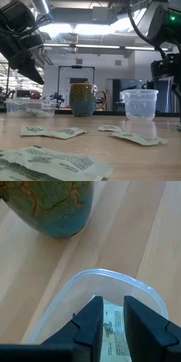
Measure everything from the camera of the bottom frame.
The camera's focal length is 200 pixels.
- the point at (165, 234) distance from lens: 23.3 centimetres
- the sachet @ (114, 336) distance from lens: 17.1 centimetres
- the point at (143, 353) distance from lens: 7.3 centimetres
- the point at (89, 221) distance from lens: 26.2 centimetres
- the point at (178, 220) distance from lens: 23.8 centimetres
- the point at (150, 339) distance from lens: 6.5 centimetres
